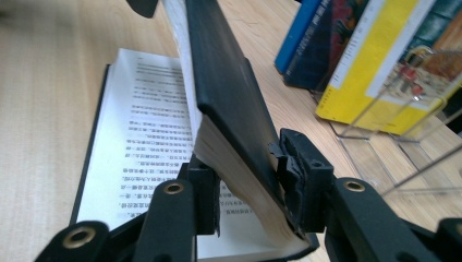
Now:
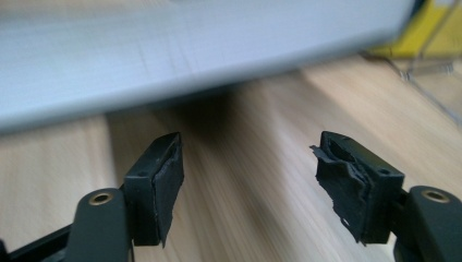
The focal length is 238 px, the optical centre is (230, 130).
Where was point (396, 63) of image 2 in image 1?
[334, 128]
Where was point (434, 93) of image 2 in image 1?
[353, 155]
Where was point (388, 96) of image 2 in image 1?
[324, 150]
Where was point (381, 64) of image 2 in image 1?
[325, 126]
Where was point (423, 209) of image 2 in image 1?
on the gripper
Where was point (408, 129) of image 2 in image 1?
hidden
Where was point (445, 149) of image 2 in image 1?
hidden
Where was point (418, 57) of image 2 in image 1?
[350, 126]
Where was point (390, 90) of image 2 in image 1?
[327, 146]
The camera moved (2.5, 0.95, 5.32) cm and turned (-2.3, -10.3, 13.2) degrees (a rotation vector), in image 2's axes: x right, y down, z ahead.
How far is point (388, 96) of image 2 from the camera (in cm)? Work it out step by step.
Same point in image 1: (324, 150)
Lens distortion: small
Without the rotation = (324, 150) rotated by (2.3, 10.3, -13.2) degrees = (379, 113)
Parallax in y = 113 - 96 = 17 px
Pixels from centre = 113 - 130 = -17 px
Depth = (focal length * move down - pixels from centre * move ahead) / parallax = (238 * 0.95 - (-17) * 5.32) / 17 = (226.1 - (-90.44)) / 17 = 316.54 / 17 = 18.6 cm
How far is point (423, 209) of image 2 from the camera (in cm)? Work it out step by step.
Same point in image 1: it moves with the camera, so can't triangulate
Depth by eye: about 5.7 cm
